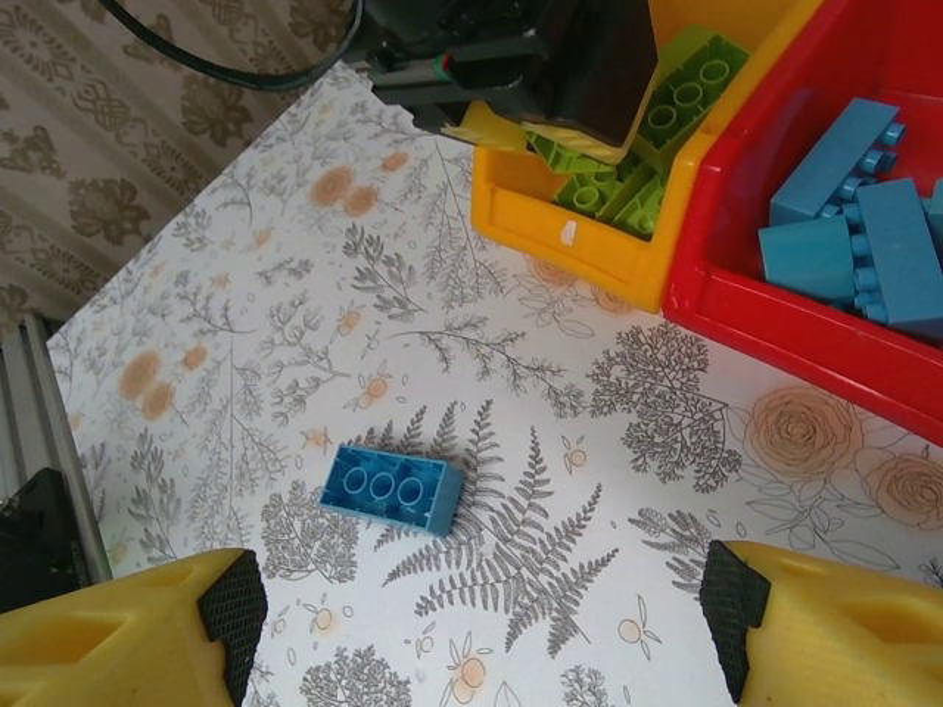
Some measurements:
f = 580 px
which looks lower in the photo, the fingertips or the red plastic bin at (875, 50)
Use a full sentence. The fingertips are lower in the photo.
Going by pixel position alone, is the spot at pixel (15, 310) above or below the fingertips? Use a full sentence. In the 2D image, the spot at pixel (15, 310) is above the fingertips.
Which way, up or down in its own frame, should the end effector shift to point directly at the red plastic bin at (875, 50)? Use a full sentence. In the tool frame, pointing straight at the red plastic bin at (875, 50) requires the gripper to move up.
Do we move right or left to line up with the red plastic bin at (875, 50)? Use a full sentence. To reach the red plastic bin at (875, 50), the hand has to go right.
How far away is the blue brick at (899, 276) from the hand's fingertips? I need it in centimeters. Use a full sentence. From the end effector fingertips to the blue brick at (899, 276) it is 20.2 centimeters.
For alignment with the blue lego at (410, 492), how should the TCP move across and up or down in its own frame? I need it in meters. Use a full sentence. The in-plane displacement from the gripper axis to the blue lego at (410, 492) amounts to 0.031 meters left and 0.101 meters down.
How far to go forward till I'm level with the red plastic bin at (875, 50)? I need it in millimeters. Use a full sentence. Depth-wise, along the approach, the red plastic bin at (875, 50) lies in front of the fingers by 216 millimeters.
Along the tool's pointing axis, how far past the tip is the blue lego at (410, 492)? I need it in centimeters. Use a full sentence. In the pointing direction, the distance still to close between the jaws and the blue lego at (410, 492) is 14.7 centimeters.
